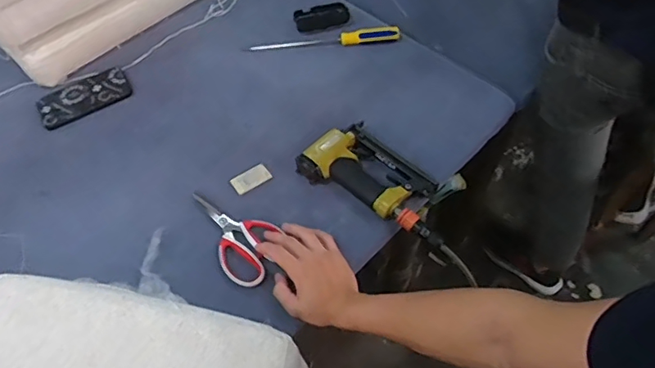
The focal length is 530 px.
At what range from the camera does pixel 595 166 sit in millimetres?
1070

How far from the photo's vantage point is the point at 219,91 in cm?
101.6

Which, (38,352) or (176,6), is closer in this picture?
(38,352)

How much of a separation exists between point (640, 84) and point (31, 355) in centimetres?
94.8

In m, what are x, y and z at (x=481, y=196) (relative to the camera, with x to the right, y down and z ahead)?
(0.562, 0.046, 1.935)

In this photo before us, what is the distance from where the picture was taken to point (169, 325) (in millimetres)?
653

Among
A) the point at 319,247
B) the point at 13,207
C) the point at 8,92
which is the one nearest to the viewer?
the point at 319,247

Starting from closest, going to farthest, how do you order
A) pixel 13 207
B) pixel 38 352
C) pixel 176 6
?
pixel 38 352, pixel 13 207, pixel 176 6

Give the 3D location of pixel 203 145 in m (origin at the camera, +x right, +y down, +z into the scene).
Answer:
(-0.220, -0.069, 0.935)

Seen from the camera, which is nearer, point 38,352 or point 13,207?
point 38,352

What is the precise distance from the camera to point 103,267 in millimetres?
793

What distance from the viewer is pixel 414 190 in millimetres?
838

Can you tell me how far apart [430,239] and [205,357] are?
35.8cm

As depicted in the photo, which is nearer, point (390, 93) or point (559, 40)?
point (559, 40)

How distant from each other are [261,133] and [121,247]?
304 mm

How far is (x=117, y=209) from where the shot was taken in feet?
2.812

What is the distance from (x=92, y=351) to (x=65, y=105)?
1.726ft

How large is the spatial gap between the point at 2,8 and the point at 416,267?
112.0 cm

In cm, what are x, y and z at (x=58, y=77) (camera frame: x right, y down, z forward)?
(-51.5, -20.5, 101.2)

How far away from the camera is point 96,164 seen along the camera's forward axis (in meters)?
0.919

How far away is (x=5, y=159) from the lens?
36.53 inches

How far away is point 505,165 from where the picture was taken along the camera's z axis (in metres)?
1.880

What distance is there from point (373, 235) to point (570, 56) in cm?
44.7
